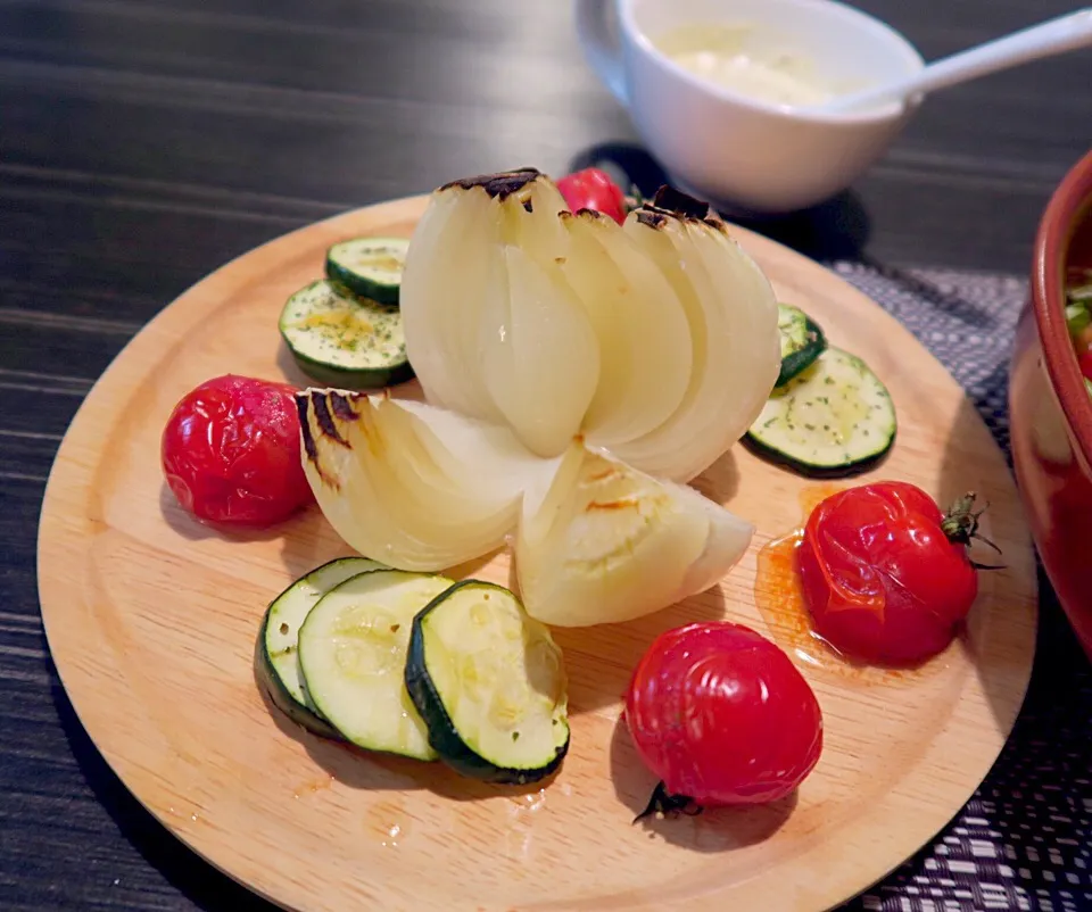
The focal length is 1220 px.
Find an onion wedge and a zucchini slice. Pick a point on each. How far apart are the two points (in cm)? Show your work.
Onion wedge: at (713, 337), depth ≈ 25.7 cm
Zucchini slice: at (488, 685), depth ≈ 23.2 cm
Difference in the image plane ≈ 8.3 cm
Depth difference = 25.7 − 23.2 = 2.5 cm
Distance = √(difference in the image plane² + depth difference²) = √(8.3² + 2.5²) = 8.7 cm
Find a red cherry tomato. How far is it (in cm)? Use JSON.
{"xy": [721, 716], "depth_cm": 22.4}
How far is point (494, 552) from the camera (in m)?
0.275
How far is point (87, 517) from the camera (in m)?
0.269
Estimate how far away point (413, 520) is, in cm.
25.1
